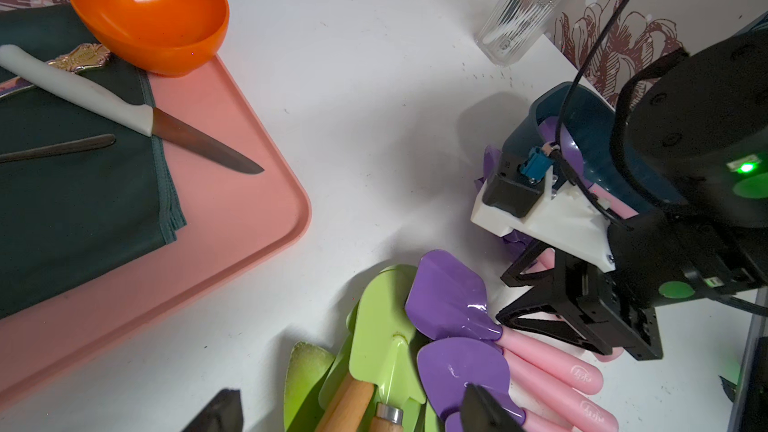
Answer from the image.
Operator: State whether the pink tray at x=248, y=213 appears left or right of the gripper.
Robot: left
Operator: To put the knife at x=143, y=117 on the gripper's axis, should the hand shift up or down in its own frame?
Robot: up
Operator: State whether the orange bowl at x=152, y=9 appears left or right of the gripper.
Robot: left
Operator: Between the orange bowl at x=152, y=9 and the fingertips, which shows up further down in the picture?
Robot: the fingertips
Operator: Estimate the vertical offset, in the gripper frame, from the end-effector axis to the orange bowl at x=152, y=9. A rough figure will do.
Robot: up: 13 cm
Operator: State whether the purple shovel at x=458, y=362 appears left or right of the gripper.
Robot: right
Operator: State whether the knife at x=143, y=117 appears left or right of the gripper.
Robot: left
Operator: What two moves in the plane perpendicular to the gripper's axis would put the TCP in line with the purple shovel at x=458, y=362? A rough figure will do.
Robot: right: 8 cm, down: 11 cm
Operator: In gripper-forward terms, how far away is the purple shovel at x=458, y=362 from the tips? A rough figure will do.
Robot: approx. 10 cm
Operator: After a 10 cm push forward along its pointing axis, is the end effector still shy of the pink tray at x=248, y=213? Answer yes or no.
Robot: yes
